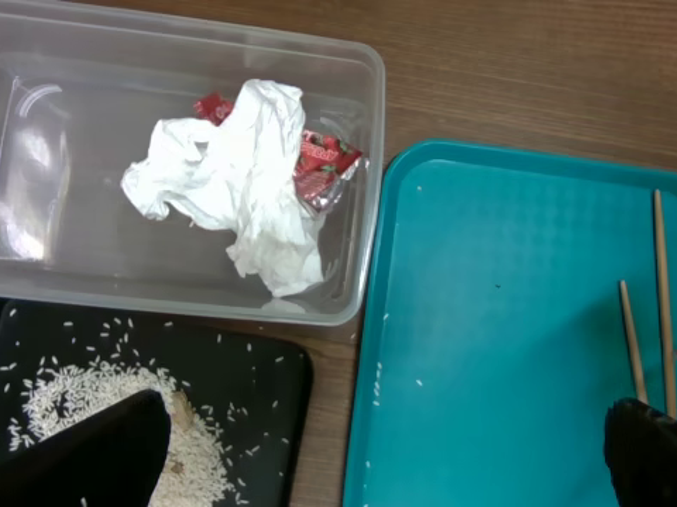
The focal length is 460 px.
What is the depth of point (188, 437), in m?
0.37
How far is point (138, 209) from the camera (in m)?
0.36
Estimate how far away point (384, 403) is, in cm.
38.4
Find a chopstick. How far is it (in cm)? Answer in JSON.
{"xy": [624, 290], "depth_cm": 40.4}
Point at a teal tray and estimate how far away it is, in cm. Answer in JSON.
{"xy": [515, 233], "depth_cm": 40.2}
